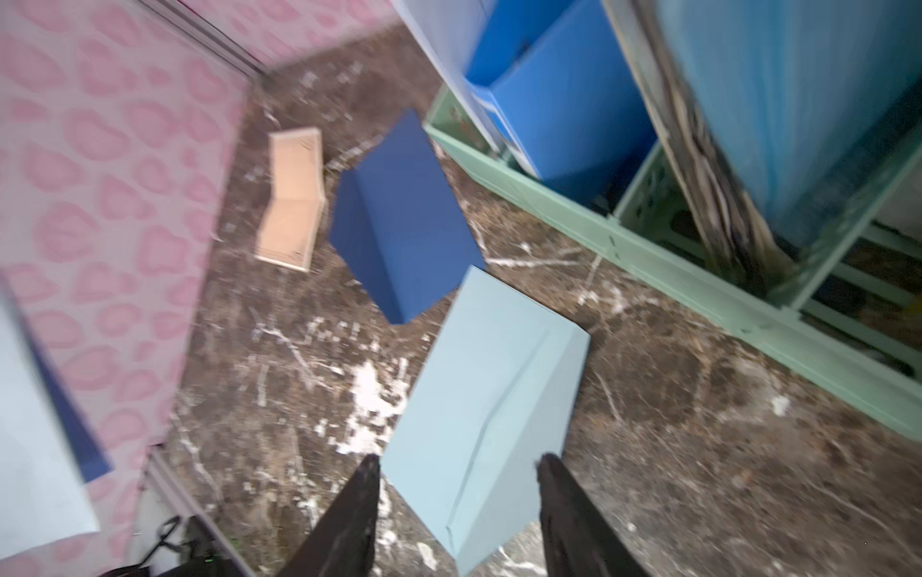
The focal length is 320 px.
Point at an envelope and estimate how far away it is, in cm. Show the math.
Location: (488, 411)
Opposite edges: (437, 539), (541, 305)
Apparent span = sqrt((541 - 437)^2 + (539 - 305)^2) = 256 px
True span ≈ 22.3 cm
Distance from the camera = focal length * true span / apparent span = 320 * 22.3 / 256 = 27.9 cm
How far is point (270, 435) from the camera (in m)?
0.446
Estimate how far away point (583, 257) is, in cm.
26.7
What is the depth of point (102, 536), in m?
0.593
